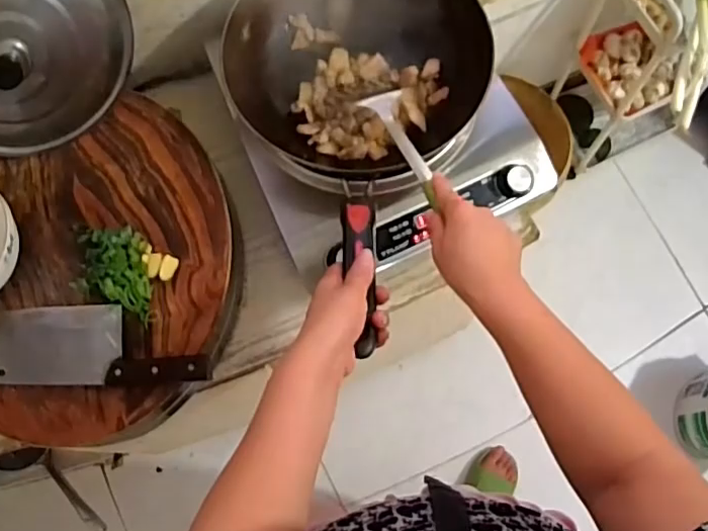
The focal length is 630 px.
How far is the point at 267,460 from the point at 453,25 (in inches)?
21.53

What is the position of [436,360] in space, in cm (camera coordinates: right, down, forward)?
(18.0, 21.6, 137.7)

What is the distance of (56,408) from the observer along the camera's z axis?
65.4 cm

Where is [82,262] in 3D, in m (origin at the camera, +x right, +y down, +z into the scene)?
(-0.318, 0.008, 0.689)

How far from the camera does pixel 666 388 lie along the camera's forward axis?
1.35 m

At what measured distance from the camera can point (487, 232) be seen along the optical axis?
53.8 cm

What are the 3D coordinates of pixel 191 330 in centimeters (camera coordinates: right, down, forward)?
(-17.7, 7.6, 67.5)

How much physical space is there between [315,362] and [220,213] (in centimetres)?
28.2

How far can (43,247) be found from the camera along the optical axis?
704 millimetres

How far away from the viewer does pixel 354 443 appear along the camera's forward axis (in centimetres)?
134.1

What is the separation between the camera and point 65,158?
2.402ft

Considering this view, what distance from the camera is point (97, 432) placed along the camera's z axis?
65.6 centimetres

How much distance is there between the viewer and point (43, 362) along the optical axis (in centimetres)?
65.7

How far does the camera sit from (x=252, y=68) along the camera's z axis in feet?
2.25

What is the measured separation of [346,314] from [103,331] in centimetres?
30.4
